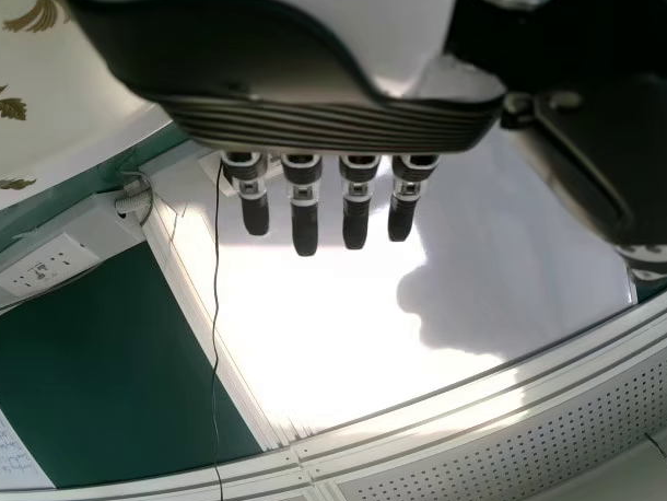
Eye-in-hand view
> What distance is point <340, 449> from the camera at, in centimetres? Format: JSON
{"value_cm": 70.2}
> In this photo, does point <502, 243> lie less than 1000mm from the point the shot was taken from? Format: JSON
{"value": true}
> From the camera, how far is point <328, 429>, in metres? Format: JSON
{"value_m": 0.705}
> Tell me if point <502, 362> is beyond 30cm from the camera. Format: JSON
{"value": true}
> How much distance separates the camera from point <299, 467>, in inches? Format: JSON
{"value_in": 28.1}
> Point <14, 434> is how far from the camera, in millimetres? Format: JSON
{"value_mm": 768}
